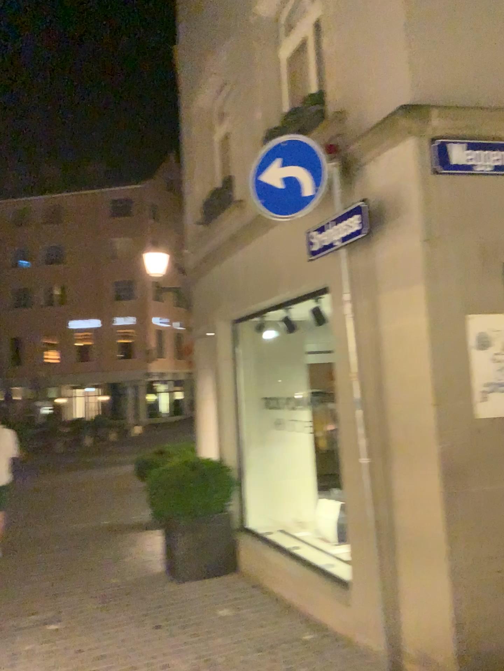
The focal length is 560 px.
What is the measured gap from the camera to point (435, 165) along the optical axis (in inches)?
125

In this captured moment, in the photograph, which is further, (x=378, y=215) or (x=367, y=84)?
(x=367, y=84)

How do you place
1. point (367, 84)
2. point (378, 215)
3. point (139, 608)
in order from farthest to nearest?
point (139, 608), point (367, 84), point (378, 215)

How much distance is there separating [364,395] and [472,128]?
163cm

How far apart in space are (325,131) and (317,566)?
11.0 feet

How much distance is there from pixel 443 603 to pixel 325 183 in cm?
279

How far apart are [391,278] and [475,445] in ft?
3.51

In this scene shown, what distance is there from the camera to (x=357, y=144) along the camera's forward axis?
3545 millimetres

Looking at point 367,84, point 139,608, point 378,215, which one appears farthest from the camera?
point 139,608

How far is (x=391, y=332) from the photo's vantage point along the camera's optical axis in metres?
3.36

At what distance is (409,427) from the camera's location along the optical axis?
128 inches

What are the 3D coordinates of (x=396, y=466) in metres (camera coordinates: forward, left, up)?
(3.36, -0.87, -0.83)

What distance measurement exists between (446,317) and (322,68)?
2429 mm

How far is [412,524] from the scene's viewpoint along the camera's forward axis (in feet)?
10.7

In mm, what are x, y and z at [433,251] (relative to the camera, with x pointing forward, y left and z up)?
(3121, -1014, 427)

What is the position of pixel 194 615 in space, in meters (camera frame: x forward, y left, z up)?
(4.37, 0.44, -2.24)

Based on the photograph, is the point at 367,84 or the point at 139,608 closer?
the point at 367,84

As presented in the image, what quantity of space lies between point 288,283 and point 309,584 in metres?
2.42

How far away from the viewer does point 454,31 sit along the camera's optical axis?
344 cm

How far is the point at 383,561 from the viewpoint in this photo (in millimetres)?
3391

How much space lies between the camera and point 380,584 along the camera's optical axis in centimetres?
342

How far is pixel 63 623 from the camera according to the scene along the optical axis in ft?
14.4
